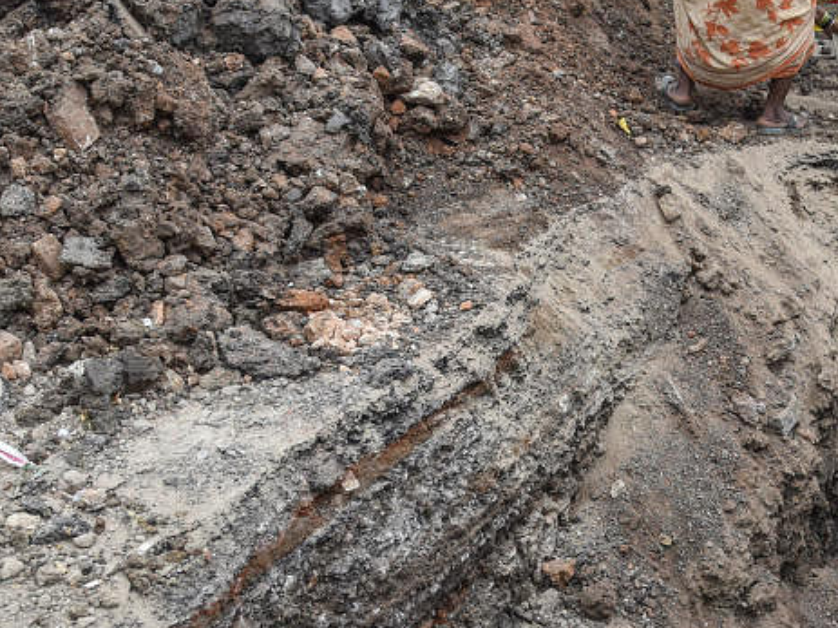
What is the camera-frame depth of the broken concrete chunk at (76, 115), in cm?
399.8
